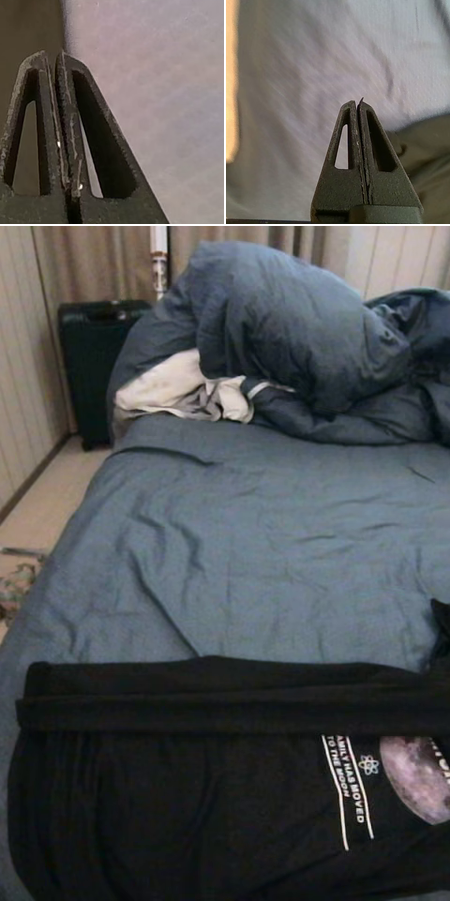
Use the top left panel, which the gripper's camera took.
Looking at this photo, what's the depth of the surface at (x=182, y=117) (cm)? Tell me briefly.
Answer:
From where the picture was taken, the surface at (x=182, y=117) is about 17.9 cm away.
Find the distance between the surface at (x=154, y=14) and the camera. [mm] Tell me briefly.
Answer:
Relative to the camera, the surface at (x=154, y=14) sits at a depth of 177 mm.
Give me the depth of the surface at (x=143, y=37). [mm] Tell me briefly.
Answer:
The z-distance from the camera to the surface at (x=143, y=37) is 178 mm.
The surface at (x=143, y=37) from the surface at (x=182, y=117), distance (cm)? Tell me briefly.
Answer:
Going straight from the surface at (x=143, y=37) to the surface at (x=182, y=117) covers 3.6 cm.
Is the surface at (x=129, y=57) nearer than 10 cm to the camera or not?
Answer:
No
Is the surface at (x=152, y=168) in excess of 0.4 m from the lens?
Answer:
No
